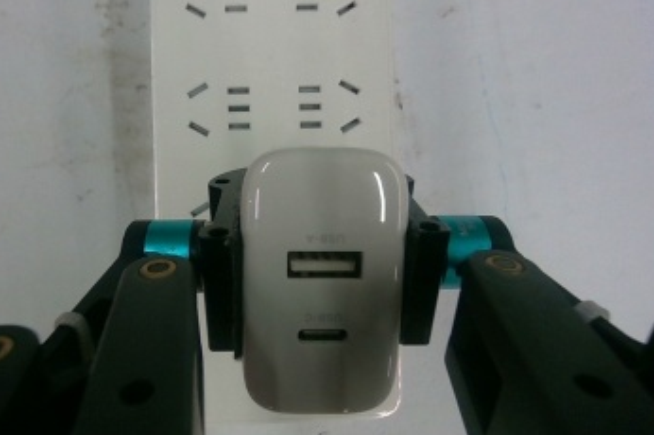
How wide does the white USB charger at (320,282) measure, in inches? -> 1.3 inches.
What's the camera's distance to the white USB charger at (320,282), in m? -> 0.088 meters.
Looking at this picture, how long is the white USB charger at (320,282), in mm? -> 60 millimeters.
